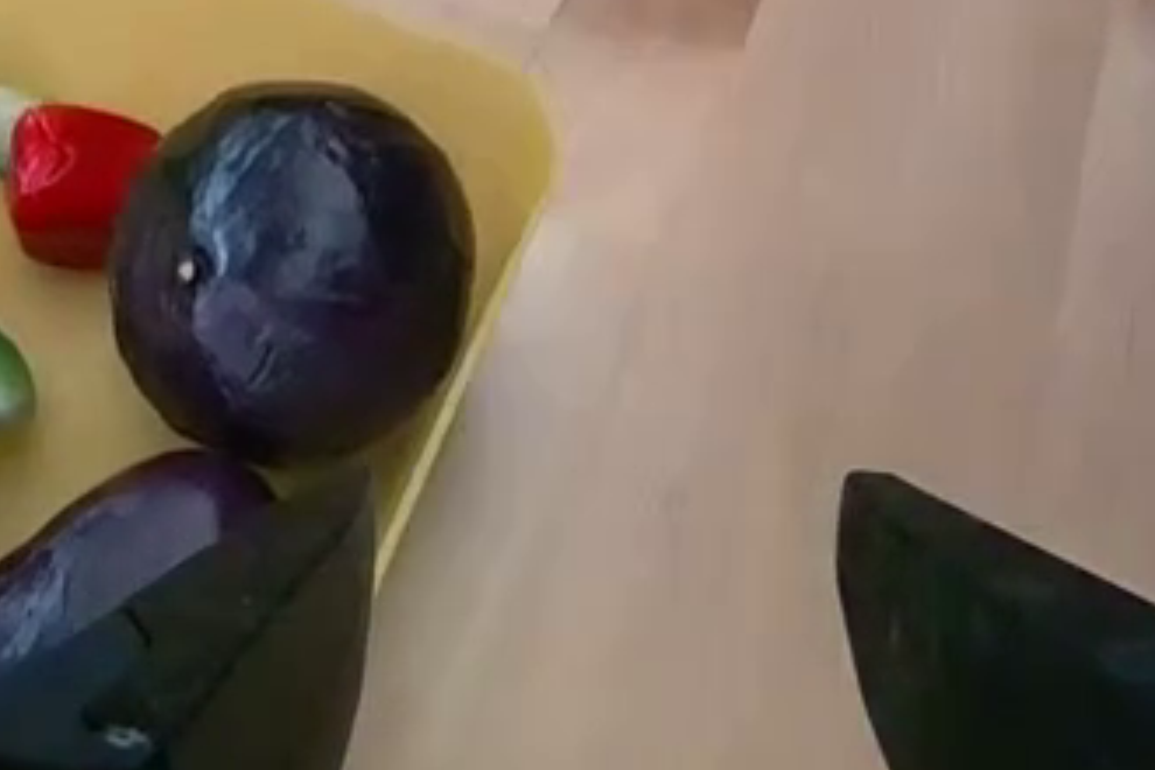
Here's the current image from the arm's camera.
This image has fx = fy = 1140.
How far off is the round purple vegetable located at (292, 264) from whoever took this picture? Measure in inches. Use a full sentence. Measured from the camera, the round purple vegetable located at (292, 264) is 7.0 inches away.
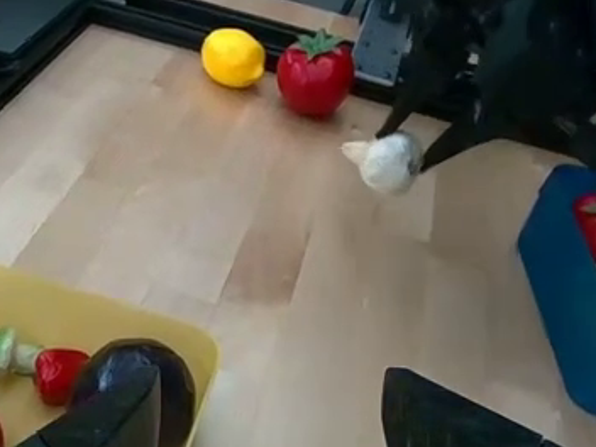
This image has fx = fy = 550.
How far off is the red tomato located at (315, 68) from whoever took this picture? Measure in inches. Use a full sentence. Measured from the camera, the red tomato located at (315, 68) is 19.1 inches away.
